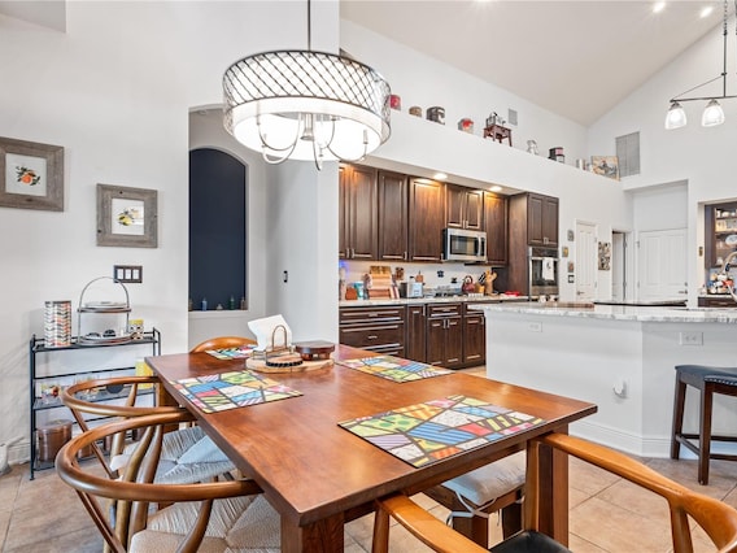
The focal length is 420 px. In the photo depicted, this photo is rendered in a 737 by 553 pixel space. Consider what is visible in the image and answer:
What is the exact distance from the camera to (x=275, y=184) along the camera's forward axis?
4838 millimetres

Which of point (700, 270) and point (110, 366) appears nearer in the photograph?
point (110, 366)

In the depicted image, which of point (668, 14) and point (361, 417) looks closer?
point (361, 417)

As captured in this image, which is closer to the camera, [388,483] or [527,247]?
[388,483]

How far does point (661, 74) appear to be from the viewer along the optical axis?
23.2 ft

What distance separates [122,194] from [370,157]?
94.4 inches

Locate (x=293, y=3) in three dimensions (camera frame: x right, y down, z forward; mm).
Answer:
(-666, -2440, 3782)

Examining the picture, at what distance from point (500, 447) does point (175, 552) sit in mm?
869

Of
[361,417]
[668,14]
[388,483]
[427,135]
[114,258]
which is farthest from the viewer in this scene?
[668,14]

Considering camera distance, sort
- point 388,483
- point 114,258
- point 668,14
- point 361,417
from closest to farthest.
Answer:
point 388,483 < point 361,417 < point 114,258 < point 668,14

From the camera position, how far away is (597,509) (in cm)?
211

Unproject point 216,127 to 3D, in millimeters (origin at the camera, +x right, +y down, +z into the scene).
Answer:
(-1714, -1671, 4770)

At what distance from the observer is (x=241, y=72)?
1.64 meters

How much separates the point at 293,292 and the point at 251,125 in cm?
255

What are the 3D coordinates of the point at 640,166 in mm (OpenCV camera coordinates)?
(4792, -1932, 7405)

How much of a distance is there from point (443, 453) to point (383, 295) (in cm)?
430

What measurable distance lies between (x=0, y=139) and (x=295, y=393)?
273 centimetres

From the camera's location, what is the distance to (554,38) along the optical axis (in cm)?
589

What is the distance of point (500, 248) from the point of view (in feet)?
20.8

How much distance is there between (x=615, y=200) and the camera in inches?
297

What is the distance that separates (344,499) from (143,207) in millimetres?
3024

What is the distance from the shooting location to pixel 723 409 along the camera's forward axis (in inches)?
106

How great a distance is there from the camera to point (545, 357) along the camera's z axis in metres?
3.28
